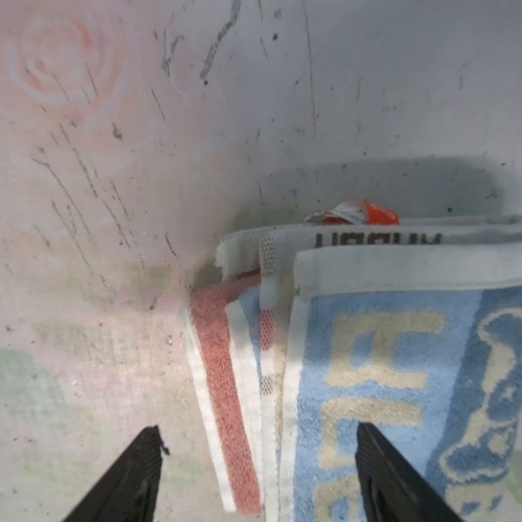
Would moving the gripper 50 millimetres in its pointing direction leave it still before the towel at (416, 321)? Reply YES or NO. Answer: NO.
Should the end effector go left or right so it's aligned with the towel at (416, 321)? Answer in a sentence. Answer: With respect to the fingers, the towel at (416, 321) is located on the right.
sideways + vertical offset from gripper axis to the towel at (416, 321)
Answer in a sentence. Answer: The alignment correction needed for the towel at (416, 321) in the gripper's own frame is 60 millimetres to the right and 24 millimetres up.
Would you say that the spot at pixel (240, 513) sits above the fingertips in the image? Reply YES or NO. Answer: NO.
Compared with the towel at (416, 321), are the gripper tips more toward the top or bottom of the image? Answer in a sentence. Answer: The gripper tips are nearer the bottom of the image than the towel at (416, 321).
